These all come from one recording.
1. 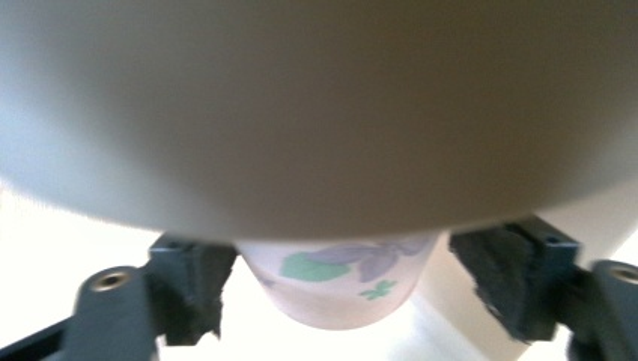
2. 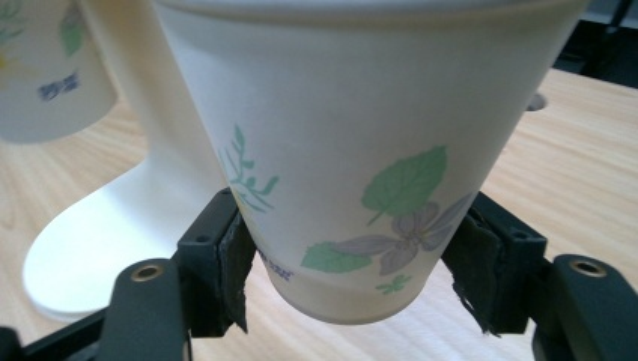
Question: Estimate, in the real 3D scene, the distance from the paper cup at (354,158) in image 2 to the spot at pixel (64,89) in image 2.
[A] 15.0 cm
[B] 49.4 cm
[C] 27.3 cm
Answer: [A]

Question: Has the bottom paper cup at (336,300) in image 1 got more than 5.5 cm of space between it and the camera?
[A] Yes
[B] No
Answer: [A]

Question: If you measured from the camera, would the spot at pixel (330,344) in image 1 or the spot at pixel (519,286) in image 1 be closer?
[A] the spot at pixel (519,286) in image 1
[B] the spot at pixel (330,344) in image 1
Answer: [A]

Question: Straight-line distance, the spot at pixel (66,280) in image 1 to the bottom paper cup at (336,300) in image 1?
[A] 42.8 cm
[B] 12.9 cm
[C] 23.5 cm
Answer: [C]

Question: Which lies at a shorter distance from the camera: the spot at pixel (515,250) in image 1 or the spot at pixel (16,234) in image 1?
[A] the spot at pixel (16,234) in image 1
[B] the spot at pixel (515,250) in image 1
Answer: [B]

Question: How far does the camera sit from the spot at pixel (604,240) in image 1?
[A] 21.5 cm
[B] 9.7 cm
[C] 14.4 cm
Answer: [A]

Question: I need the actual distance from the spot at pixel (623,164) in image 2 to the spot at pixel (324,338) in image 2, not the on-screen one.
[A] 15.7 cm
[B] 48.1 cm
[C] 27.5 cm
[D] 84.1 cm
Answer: [C]

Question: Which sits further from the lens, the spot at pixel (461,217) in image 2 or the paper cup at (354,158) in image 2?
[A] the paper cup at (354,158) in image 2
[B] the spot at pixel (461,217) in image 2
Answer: [B]

